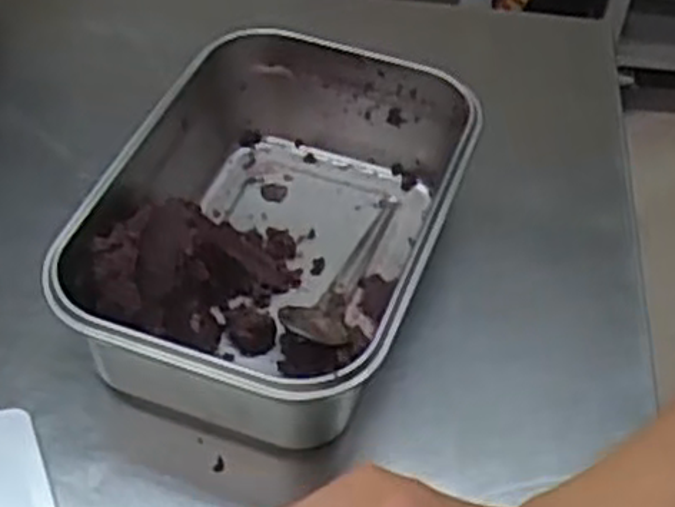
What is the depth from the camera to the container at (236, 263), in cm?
62.4
